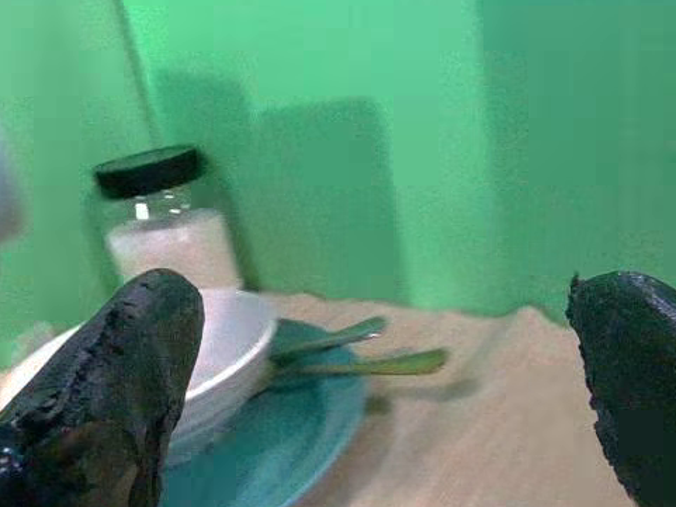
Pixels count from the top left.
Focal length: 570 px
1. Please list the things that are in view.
In view are a clear jar with a dark lid, a white bowl, a blue plate, two utensil handles, a light brown surface, a green backdrop and two dark gripper fingers.
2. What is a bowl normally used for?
A bowl is normally used for holding or serving food.
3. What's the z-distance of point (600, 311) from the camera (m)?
~0.090 metres
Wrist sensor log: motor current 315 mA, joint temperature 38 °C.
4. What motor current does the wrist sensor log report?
The reported motor current is 315 mA.
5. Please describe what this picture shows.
The picture shows a white bowl and two utensil handles on a blue plate, with a dark-lidded jar behind them, all set before a green backdrop and viewed between two dark gripper fingers.
